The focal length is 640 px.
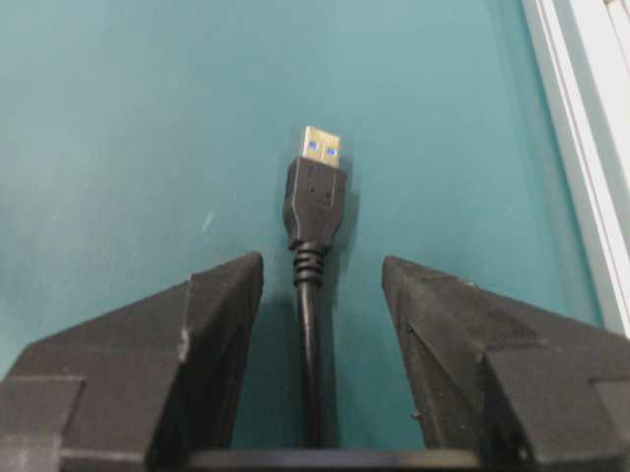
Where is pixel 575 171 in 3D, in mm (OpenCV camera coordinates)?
(78, -22, 190)

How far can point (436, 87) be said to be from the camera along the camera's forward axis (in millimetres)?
212

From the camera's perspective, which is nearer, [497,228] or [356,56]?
[497,228]

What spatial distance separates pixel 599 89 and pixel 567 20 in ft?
0.11

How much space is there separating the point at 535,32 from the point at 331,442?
0.16 meters

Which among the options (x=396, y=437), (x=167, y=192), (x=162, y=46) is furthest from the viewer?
(x=162, y=46)

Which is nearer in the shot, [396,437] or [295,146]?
[396,437]

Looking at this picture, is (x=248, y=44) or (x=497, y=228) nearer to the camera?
(x=497, y=228)

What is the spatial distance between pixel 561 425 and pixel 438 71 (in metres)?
0.17

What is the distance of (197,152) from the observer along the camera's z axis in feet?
0.60

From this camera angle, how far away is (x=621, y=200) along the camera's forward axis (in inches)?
6.65

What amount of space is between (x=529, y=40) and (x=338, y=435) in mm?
157

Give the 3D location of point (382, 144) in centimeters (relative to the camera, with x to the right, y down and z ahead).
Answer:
(2.2, -3.1, 19.7)

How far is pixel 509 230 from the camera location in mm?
184

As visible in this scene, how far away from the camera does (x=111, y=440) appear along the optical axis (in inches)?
2.58

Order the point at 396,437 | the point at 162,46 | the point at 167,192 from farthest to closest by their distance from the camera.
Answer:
the point at 162,46, the point at 167,192, the point at 396,437

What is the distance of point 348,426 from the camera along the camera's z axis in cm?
14.9

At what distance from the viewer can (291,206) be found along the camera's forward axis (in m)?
0.17

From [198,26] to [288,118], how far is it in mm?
47

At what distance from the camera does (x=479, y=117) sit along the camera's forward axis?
20.6 cm

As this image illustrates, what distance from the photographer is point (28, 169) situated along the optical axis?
17.6 centimetres

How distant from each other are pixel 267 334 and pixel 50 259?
0.06 metres

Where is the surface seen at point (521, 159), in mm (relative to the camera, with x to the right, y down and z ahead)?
(65, -26, 199)
